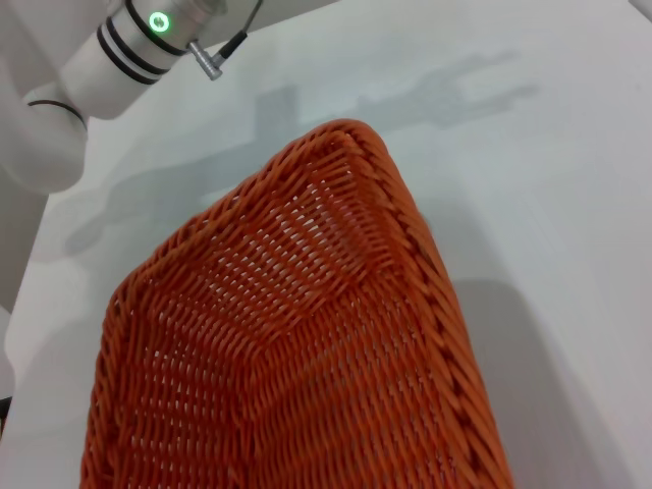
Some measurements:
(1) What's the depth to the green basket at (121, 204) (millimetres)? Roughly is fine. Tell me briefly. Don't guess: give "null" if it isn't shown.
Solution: null
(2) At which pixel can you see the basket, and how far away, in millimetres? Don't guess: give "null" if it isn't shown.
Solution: (307, 347), 433 millimetres
